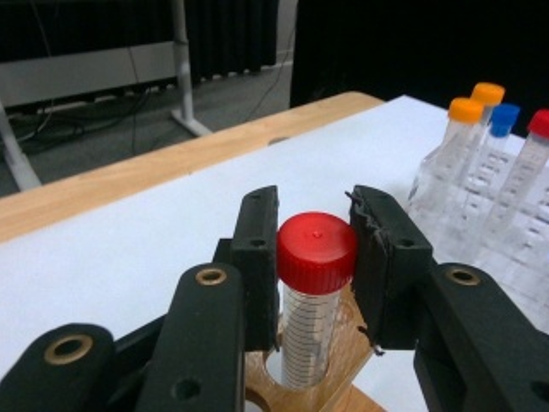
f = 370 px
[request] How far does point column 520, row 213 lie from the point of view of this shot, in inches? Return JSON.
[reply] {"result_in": 9.7}
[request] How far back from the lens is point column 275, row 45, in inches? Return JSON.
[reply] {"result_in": 100.4}
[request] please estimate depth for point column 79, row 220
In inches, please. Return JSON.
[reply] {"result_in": 12.3}
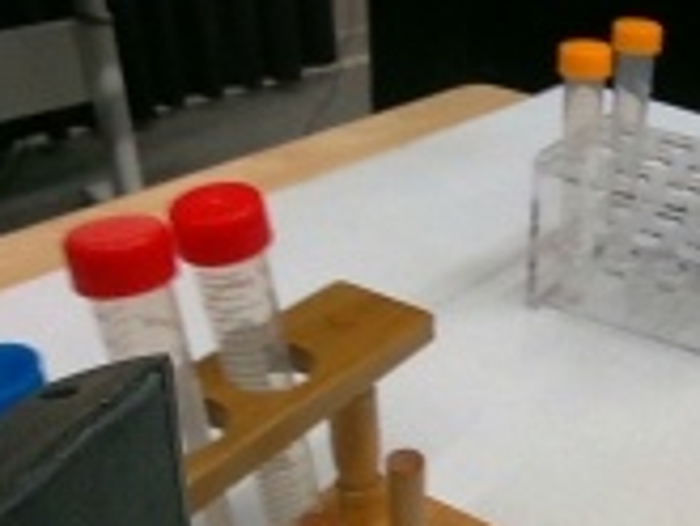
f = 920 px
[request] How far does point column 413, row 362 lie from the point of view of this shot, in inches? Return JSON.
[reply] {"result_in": 15.4}
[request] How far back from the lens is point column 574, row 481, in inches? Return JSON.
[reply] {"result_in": 12.4}
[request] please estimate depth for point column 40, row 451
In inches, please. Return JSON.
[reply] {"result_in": 2.9}
